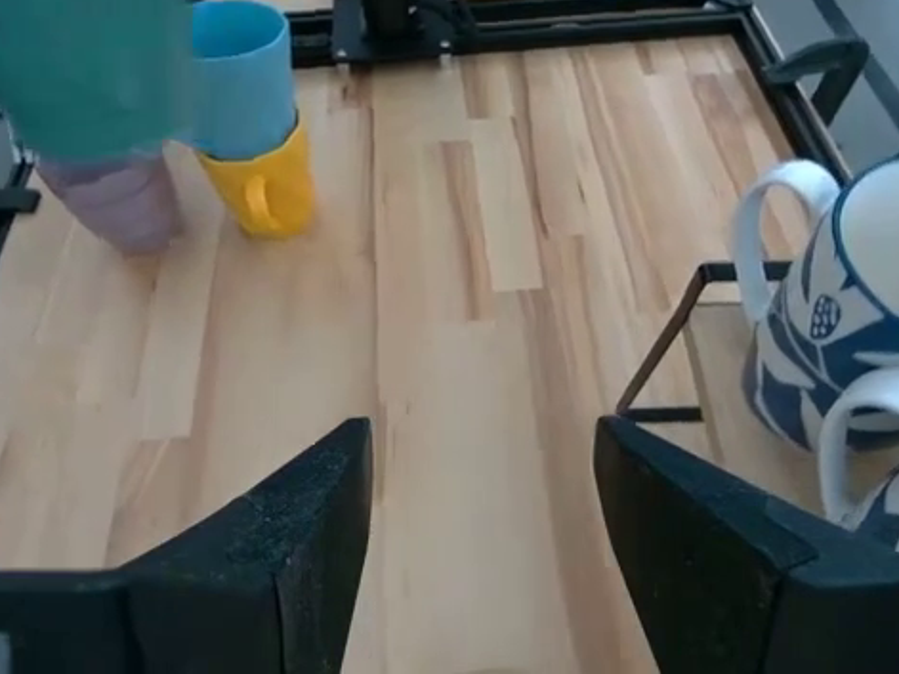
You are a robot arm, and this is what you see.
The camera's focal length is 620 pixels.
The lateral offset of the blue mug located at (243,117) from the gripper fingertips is 14.1 cm to the left.
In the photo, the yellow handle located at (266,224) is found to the left of the gripper.
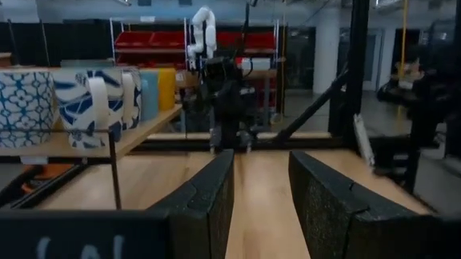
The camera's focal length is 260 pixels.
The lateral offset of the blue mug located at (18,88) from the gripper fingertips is 30.5 cm to the left.
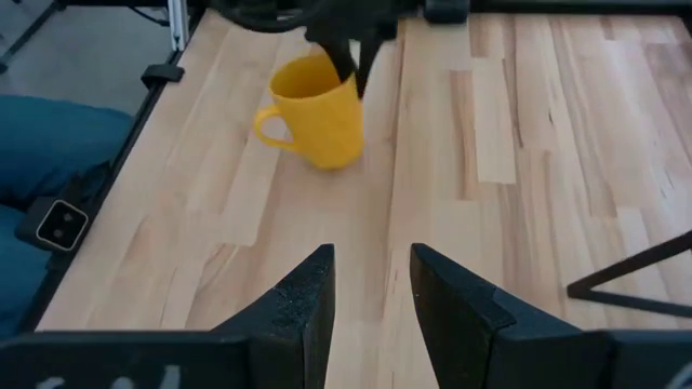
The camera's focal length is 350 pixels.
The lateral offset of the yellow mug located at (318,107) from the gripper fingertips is 3.2 cm to the left.
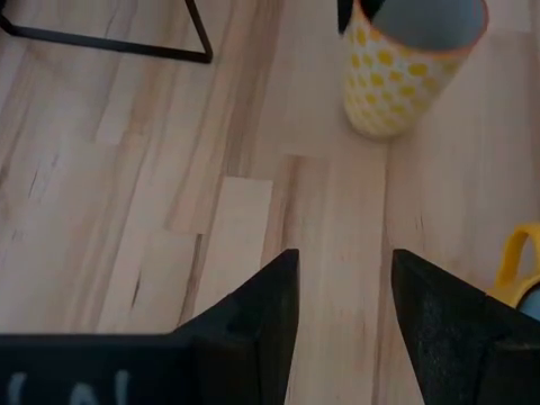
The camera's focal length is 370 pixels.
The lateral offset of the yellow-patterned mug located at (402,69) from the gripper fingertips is 4.1 cm to the right.
